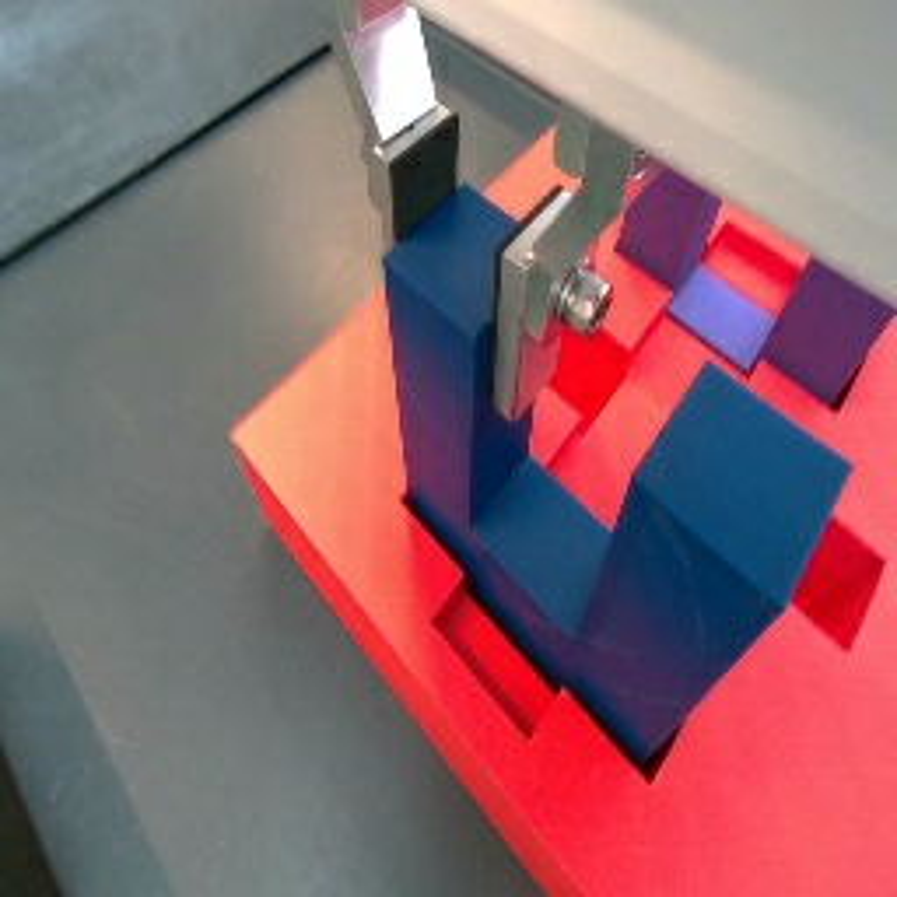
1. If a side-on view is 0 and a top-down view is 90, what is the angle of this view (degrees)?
about 57 deg
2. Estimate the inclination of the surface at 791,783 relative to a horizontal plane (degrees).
about 2 deg
